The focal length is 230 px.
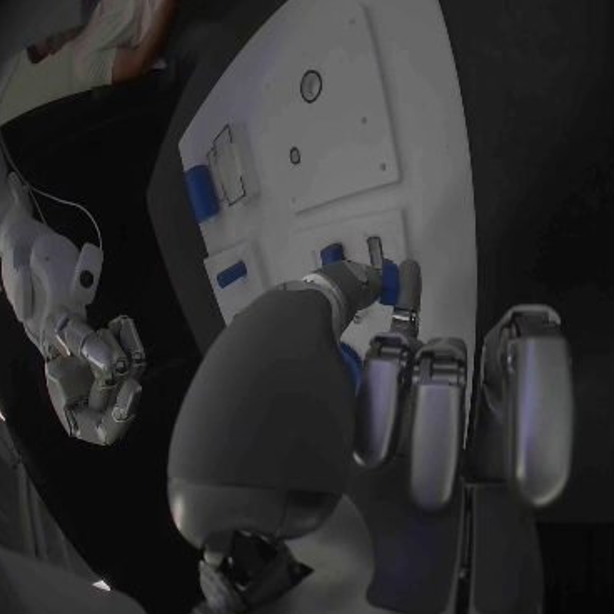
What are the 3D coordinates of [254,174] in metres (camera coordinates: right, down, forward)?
(-0.061, -0.116, 0.233)

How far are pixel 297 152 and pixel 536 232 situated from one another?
0.197 meters

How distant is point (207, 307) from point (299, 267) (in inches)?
12.82

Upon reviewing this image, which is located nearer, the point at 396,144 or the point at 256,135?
the point at 396,144

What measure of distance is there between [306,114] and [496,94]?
14.4 centimetres

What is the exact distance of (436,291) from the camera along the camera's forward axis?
160mm

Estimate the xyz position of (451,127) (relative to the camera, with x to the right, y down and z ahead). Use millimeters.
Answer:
(90, -97, 111)

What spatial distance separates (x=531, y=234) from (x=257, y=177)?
25.9 centimetres

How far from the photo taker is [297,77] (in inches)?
6.10

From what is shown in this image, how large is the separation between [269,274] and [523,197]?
0.875ft

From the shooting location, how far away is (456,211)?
13.0cm

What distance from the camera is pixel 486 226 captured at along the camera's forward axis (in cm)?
12.2

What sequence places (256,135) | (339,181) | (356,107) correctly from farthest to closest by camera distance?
1. (256,135)
2. (339,181)
3. (356,107)

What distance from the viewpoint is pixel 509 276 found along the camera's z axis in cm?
12.1

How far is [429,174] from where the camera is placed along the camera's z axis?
0.434 ft

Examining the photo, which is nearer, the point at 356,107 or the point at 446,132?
the point at 446,132

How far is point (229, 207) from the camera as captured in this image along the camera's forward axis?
290 mm

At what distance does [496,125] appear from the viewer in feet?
0.309

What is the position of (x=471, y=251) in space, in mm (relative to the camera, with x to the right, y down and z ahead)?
(116, -34, 132)

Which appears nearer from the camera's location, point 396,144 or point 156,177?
point 396,144

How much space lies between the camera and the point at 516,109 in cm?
8.1

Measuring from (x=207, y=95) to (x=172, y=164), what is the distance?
17.3 cm

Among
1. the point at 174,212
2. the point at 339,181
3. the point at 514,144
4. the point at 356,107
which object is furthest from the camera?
the point at 174,212
